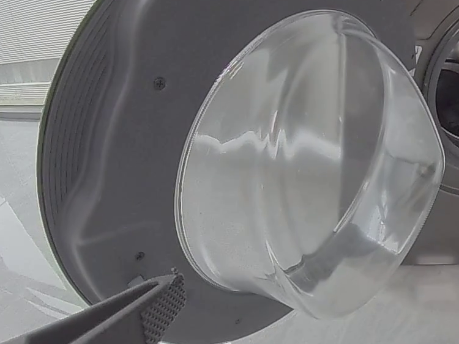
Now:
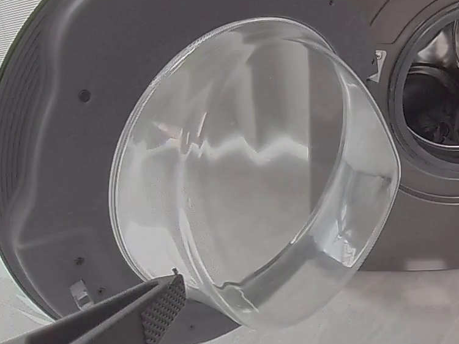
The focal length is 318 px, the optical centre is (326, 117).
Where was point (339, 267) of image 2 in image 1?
[383, 254]
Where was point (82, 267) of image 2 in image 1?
[142, 262]
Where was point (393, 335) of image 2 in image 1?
[419, 327]
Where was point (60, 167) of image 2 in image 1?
[130, 158]
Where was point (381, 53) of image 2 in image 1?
[418, 48]
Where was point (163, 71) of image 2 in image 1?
[235, 61]
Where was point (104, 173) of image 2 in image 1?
[172, 164]
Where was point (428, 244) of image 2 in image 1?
[452, 238]
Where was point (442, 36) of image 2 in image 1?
out of view
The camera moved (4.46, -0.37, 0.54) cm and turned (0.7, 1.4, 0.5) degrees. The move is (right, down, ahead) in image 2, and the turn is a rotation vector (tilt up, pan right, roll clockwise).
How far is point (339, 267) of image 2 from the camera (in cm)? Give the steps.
In image 1: (383, 254)
Lens distortion: too large to triangulate
Depth ≈ 32.7 cm
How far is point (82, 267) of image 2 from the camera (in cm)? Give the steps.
In image 1: (142, 262)
Lens distortion: too large to triangulate
Depth ≈ 18.3 cm
